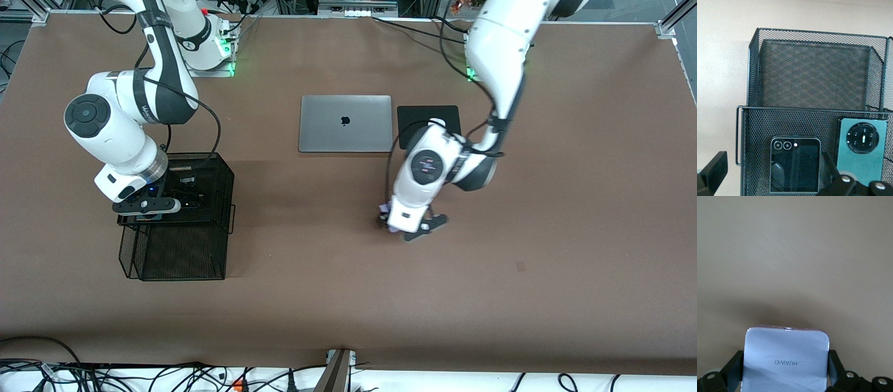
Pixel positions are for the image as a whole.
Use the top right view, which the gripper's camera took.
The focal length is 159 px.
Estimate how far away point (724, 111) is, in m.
0.36
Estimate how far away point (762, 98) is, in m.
0.36
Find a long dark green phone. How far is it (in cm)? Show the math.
Location: (862, 151)
Edge pixels: (837, 149), (883, 153)
Size in the image = sqrt((883 - 837)^2 + (153 - 149)^2) = 46 px
True size: about 6.8 cm
Distance = focal length * true size / size in the image = 159 * 6.8 / 46 = 23.5 cm
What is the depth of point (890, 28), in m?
0.36
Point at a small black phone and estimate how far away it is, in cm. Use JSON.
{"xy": [795, 164], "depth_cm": 22.9}
